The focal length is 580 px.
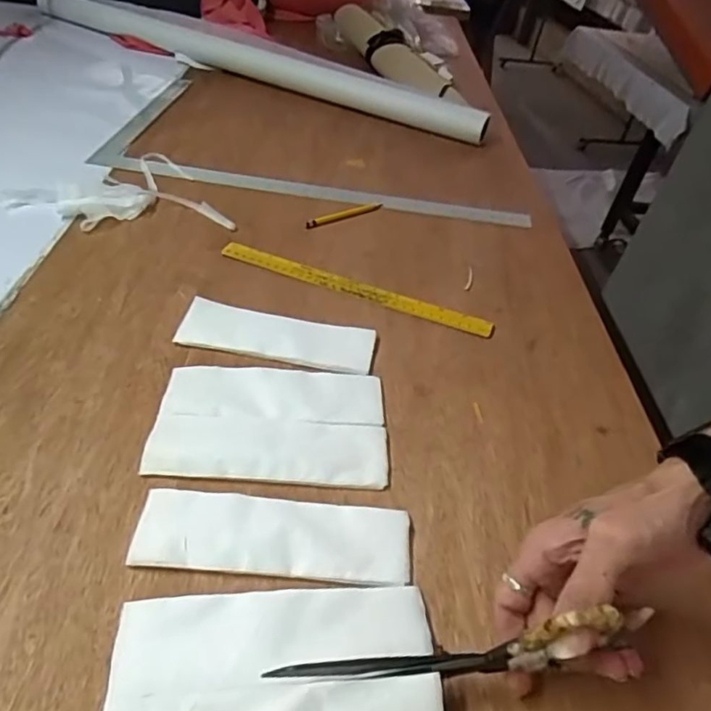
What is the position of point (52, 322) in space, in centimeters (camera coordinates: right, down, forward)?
(-29.1, -3.2, 54.5)

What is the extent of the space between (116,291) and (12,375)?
0.134 metres

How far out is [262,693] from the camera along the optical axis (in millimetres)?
334

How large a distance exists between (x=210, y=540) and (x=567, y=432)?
309 millimetres

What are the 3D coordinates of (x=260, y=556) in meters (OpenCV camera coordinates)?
(-0.064, 0.134, 0.393)

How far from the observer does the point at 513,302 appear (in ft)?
2.121

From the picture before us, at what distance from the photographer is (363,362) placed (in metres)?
0.540

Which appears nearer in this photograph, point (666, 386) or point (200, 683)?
point (200, 683)

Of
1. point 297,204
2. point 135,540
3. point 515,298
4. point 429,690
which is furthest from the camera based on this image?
point 297,204

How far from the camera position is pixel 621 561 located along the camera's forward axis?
0.984ft

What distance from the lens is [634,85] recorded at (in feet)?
5.646

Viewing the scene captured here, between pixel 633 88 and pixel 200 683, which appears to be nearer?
pixel 200 683

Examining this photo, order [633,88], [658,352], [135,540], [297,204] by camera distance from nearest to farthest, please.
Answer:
[135,540], [297,204], [658,352], [633,88]

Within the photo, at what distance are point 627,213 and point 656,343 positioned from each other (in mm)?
1575

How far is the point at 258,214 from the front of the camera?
70.7 centimetres

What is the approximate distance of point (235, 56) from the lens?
1.049 m

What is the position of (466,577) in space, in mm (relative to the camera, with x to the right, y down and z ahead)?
(75, 150, 404)

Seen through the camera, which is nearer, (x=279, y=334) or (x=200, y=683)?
(x=200, y=683)

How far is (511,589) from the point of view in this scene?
0.353m

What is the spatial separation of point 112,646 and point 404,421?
263mm

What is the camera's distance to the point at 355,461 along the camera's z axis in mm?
457

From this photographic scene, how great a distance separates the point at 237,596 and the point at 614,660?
0.718ft

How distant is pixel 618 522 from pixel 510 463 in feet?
0.573
